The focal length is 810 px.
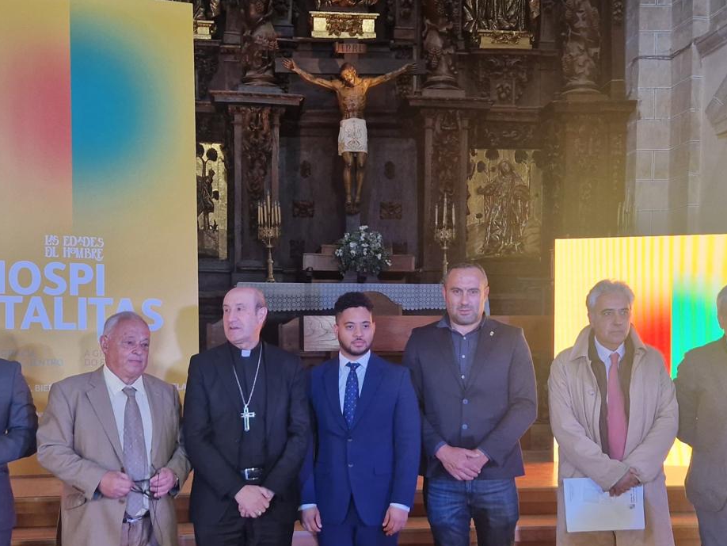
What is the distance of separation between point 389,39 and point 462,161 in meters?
1.54

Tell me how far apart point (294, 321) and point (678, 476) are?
2.80m

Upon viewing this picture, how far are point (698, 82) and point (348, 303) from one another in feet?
20.7

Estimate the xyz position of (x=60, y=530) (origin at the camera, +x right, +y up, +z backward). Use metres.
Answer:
(-1.12, -0.95, -2.92)

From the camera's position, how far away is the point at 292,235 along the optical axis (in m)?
8.32

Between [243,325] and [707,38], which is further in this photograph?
[707,38]

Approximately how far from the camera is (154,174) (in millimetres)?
4296

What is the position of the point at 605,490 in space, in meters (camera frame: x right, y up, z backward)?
(0.91, -0.82, -2.99)

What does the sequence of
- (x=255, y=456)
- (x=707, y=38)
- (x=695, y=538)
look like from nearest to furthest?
(x=255, y=456) → (x=695, y=538) → (x=707, y=38)

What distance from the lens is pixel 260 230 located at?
25.8 ft

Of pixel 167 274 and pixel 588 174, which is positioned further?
pixel 588 174

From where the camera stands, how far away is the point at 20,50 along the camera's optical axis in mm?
4130

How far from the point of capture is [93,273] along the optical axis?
4.15 meters

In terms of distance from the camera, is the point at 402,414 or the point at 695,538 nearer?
the point at 402,414

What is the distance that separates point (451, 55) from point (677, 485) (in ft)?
17.2

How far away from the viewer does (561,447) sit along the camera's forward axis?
3103 millimetres

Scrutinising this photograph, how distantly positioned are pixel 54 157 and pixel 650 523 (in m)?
3.27

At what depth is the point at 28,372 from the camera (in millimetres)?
3998

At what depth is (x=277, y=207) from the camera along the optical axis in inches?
309

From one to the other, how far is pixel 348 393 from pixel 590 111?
20.3ft

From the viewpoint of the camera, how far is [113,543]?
2766mm

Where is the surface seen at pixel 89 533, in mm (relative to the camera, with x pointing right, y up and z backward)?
(-962, -913, -2761)

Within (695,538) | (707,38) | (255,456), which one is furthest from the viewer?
(707,38)
